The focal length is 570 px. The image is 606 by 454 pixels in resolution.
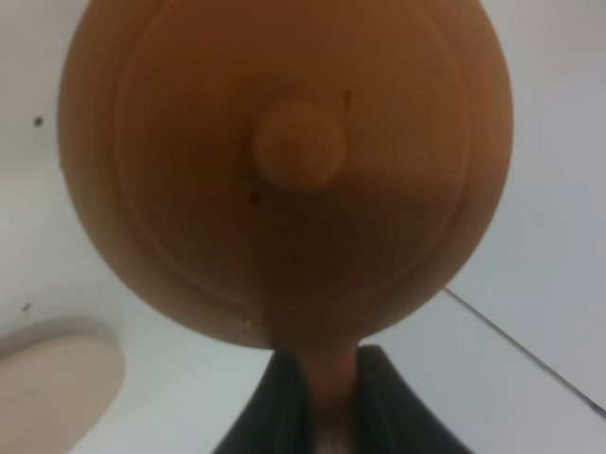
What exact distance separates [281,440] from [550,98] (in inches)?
11.00

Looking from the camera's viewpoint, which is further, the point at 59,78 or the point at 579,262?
the point at 579,262

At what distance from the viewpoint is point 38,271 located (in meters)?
0.211

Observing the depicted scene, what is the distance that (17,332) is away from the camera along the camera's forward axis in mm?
222

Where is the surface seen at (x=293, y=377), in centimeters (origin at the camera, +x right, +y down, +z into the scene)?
(-0.1, 2.6, 10.1)

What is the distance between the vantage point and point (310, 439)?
0.338 ft

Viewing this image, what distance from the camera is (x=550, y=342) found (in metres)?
0.336

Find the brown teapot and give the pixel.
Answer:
(285, 161)

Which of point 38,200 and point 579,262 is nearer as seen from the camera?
point 38,200

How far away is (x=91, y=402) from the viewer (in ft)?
0.956

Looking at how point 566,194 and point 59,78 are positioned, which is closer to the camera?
point 59,78

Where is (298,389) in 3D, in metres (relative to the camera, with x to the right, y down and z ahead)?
(0.000, 0.027, 0.098)

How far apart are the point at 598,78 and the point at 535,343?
153 millimetres

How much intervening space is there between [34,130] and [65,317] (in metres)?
0.095

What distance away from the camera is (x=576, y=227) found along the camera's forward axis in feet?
1.029

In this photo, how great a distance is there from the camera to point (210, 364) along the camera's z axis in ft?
1.295

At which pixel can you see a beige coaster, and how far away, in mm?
[47,379], 256 mm

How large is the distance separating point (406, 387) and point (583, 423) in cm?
30.3

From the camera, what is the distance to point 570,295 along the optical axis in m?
0.324
